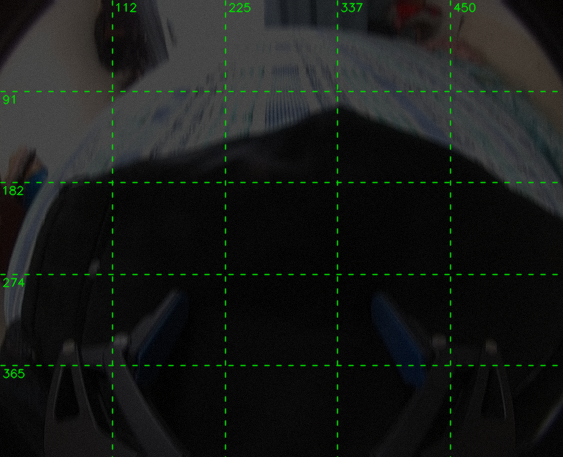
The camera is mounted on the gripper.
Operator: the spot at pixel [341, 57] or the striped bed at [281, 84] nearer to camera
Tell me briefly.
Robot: Going with the striped bed at [281, 84].
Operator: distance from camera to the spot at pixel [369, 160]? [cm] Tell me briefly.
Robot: Somewhere near 14.7 centimetres.
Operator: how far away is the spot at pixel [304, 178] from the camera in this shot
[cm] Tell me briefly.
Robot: 13.8 centimetres.
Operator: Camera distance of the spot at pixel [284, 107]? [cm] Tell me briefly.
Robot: It's roughly 24.3 centimetres from the lens.
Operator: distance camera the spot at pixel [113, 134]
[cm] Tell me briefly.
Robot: 27.3 centimetres, roughly.
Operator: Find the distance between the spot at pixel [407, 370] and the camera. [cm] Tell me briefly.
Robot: About 6.2 centimetres from the camera.
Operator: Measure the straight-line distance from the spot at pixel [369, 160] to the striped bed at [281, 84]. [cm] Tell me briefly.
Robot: 25.4 centimetres
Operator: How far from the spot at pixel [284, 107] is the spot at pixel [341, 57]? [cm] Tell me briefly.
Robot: 44.0 centimetres or so.
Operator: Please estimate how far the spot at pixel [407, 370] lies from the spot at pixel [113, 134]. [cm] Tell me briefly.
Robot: Looks like 46.4 centimetres.
